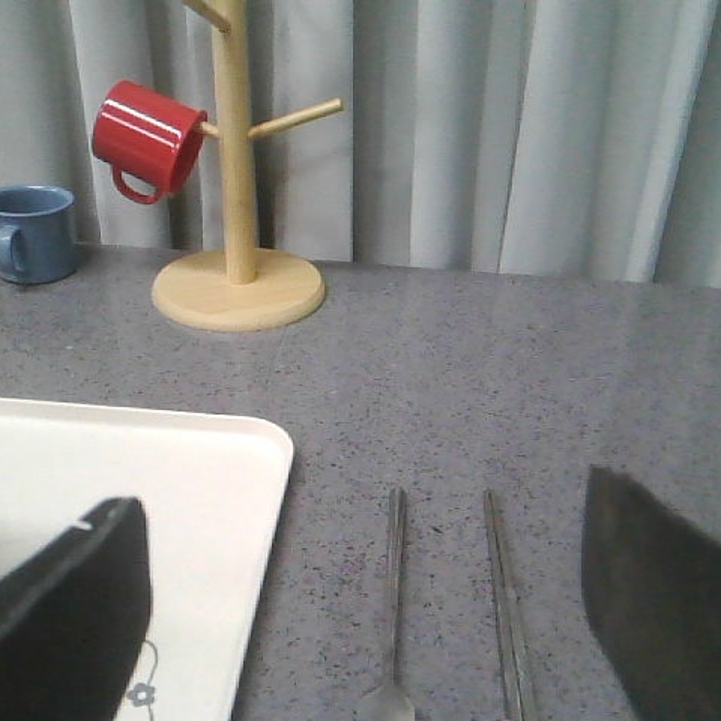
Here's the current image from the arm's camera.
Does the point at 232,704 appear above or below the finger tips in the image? below
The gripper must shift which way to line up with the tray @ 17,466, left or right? left
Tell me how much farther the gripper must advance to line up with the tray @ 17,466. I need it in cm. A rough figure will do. 29
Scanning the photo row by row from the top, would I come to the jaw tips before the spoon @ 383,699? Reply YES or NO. YES
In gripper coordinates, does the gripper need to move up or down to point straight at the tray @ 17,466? down
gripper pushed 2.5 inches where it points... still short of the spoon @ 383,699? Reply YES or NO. YES
